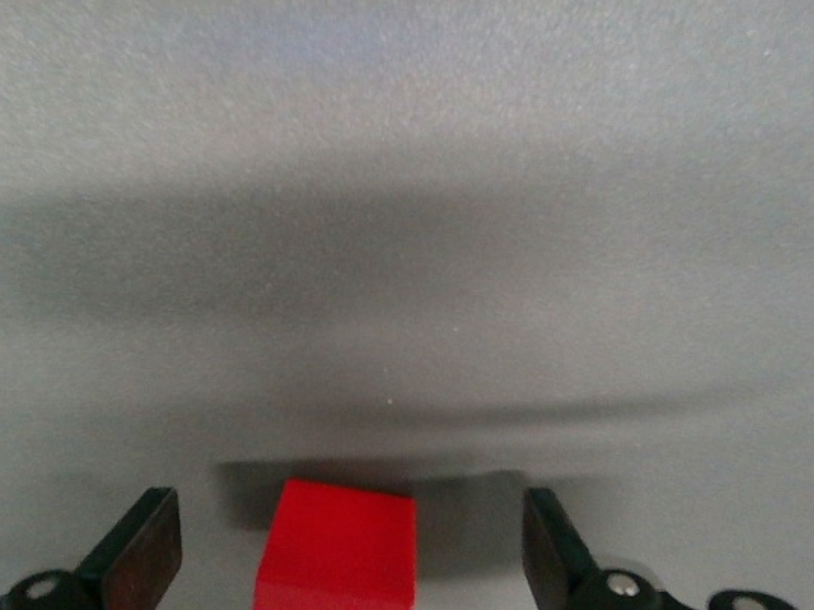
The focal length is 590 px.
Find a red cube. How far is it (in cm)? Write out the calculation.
Position in the image: (338, 571)
Edge pixels: (259, 569), (415, 590)
Size in the image = √((415 - 259)² + (590 - 569)²) = 157 px
Real size ≈ 3.3 cm
Depth = focal length · real size / size in the image = 590 · 3.3 / 157 = 12.4 cm
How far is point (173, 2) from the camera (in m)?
0.121
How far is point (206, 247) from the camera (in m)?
0.136
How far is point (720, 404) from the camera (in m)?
0.143
